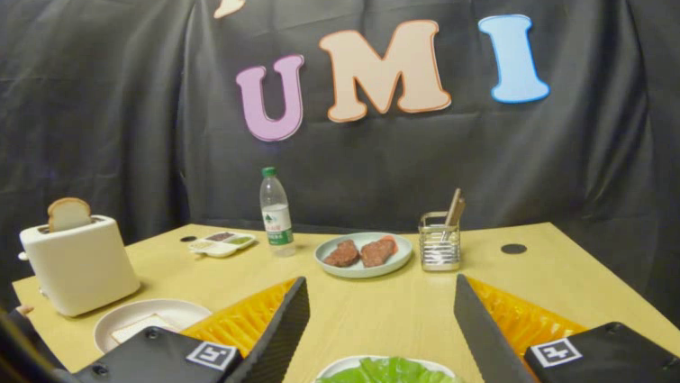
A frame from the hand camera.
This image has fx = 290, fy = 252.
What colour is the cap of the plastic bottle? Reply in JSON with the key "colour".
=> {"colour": "green"}
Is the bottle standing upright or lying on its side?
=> Standing upright
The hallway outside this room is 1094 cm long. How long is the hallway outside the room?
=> The hallway outside the room is 1094 cm long.
Please give distance of the surface at <434, 181> from the wooden table located at <382, 308>. Answer in cm.
=> roughly 50.4 centimeters
Which is more close to camera, the surface at <326, 303> or the surface at <434, 181>?
=> the surface at <326, 303>
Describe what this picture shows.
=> Two gripper fingers with orange inner surfaces reach over a light wooden table holding a toaster with bread, a bottle, a plate of meat, a wire holder and some green leaves, with a dark cloth and large letters behind.
Determine the distance from the surface at <635, 82> to the surface at <273, 87>. Answer in cm.
=> roughly 119.6 centimeters
how far away is the wooden table located at <382, 308> from the camera in this shot
Answer in cm.
=> roughly 44.8 centimeters
